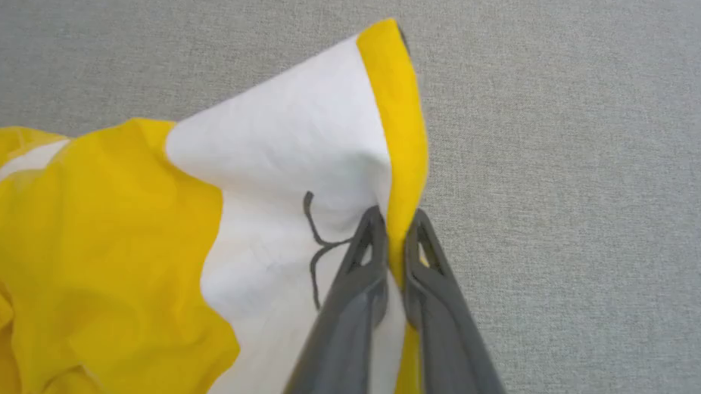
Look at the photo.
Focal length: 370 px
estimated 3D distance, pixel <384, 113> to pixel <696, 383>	22.1 cm
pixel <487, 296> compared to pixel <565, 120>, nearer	pixel <487, 296>
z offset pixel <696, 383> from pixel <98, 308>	5.9 cm
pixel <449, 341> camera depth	6.3 cm
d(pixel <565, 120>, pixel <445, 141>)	7.9 cm
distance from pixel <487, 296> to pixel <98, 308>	15.5 cm
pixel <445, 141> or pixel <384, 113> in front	pixel <384, 113>
